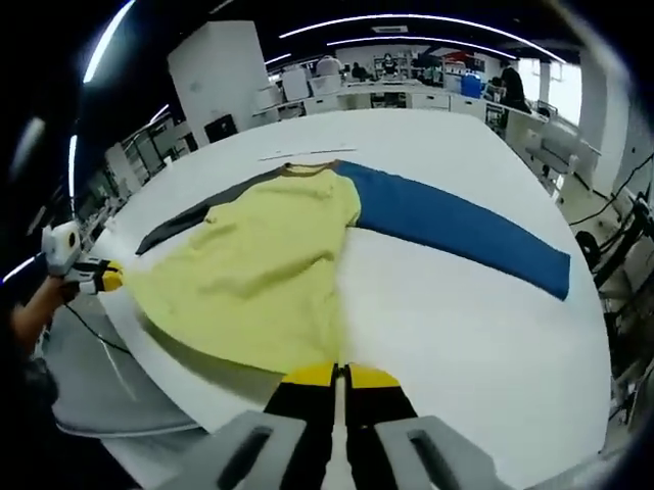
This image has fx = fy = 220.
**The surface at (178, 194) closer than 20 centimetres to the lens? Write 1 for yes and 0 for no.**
0

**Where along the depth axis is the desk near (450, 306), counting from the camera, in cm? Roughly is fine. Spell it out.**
Eighteen centimetres

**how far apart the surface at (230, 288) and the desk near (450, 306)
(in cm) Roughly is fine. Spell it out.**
Twenty-three centimetres

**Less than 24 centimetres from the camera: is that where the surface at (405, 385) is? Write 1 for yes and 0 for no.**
1

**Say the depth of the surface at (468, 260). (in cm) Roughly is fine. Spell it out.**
Twenty-one centimetres

